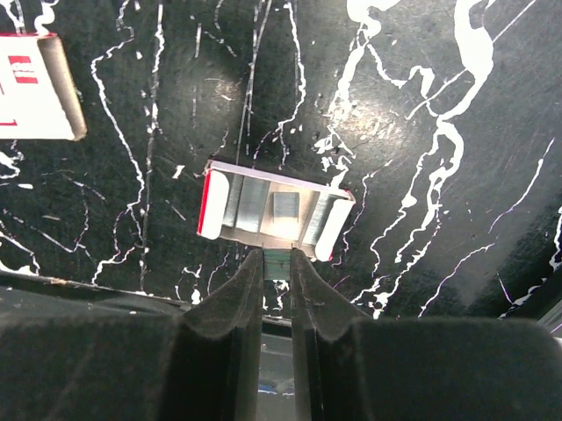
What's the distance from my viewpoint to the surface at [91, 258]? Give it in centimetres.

19.5

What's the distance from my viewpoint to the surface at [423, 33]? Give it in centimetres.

13.2

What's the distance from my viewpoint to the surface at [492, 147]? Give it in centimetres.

15.7

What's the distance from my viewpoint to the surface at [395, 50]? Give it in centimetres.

13.5

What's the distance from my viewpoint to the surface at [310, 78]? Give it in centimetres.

14.1

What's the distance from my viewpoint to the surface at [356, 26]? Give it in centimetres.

13.1

